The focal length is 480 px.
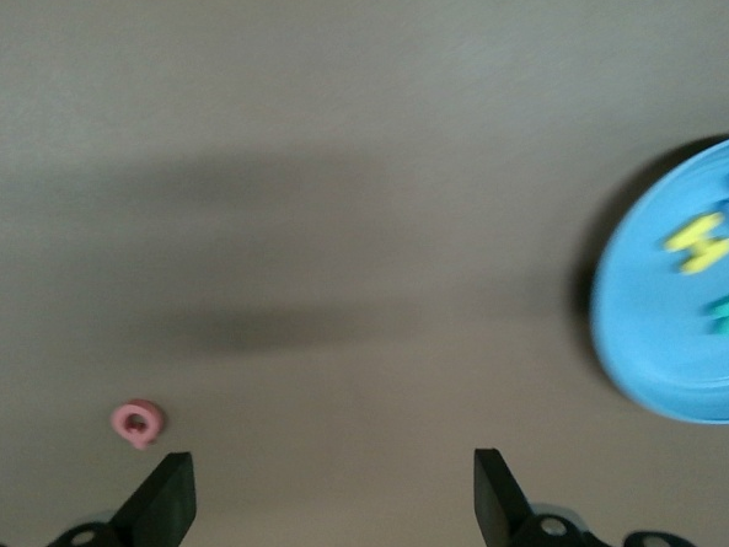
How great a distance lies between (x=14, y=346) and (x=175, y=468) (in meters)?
0.283

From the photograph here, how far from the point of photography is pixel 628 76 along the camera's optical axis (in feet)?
0.931

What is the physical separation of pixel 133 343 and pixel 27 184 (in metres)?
0.123

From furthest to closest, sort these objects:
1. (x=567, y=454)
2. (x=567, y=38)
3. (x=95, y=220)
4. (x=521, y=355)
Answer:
(x=567, y=454)
(x=521, y=355)
(x=95, y=220)
(x=567, y=38)

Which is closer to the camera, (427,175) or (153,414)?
(427,175)

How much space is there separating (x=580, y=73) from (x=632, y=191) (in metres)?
0.081

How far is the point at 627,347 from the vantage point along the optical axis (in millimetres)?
323

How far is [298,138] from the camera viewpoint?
295mm

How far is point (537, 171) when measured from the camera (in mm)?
300

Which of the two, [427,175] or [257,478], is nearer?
[427,175]

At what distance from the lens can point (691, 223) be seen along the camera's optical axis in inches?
11.83

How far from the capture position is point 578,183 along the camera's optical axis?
30.2 centimetres

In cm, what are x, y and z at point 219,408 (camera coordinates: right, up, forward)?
(-10.8, -10.1, 35.2)

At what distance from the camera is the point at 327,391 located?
347mm

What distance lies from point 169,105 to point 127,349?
6.76 inches

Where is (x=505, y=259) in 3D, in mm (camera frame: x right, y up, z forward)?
(94, 9, 317)

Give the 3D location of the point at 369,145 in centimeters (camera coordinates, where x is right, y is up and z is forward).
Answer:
(0.3, 7.9, 29.6)

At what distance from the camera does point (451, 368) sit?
341 millimetres

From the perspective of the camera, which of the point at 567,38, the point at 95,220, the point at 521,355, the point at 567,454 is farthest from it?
the point at 567,454

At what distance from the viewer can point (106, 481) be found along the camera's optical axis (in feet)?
1.222

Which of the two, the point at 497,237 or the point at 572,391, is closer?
the point at 497,237

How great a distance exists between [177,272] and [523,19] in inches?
10.48

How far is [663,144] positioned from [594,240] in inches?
2.76
